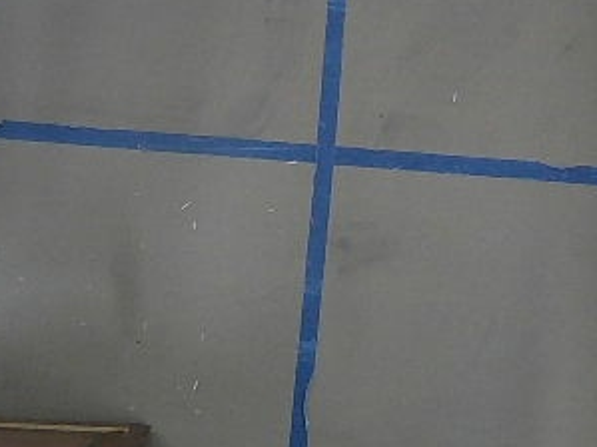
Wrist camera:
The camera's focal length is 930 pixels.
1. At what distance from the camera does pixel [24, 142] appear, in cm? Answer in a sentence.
The camera sees pixel [24, 142] at a depth of 48.7 cm.
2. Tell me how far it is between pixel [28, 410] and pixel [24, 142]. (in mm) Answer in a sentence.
The estimated distance from pixel [24, 142] to pixel [28, 410] is 145 mm.
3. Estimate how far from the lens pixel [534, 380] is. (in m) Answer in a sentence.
Relative to the camera, pixel [534, 380] sits at a depth of 0.513 m.
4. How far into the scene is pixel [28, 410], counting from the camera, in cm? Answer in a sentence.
Pixel [28, 410] lies at roughly 49.2 cm from the camera.
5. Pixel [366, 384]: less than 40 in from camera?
Yes.
